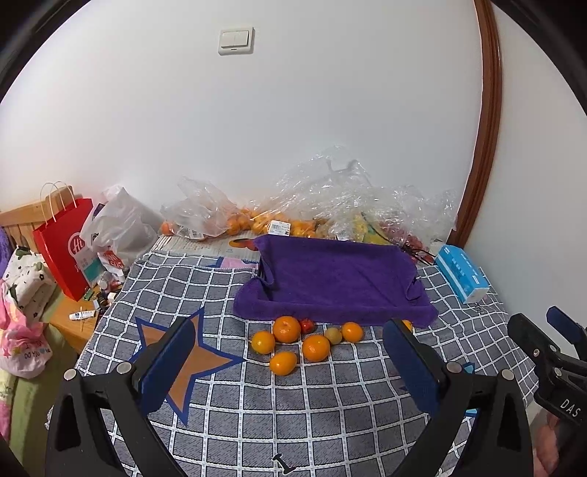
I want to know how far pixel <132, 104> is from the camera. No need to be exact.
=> Depth: 42 cm.
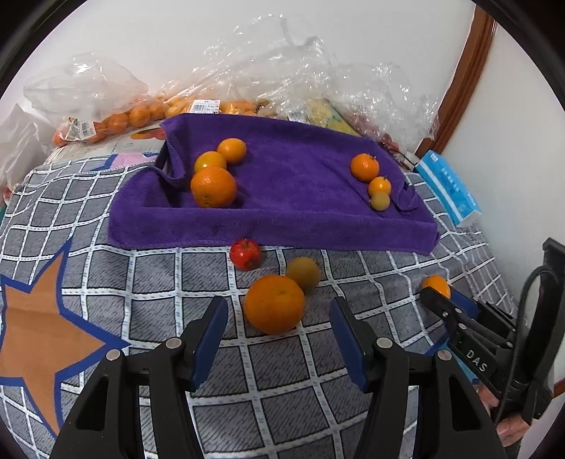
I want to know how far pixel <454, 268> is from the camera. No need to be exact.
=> Depth: 22 cm.
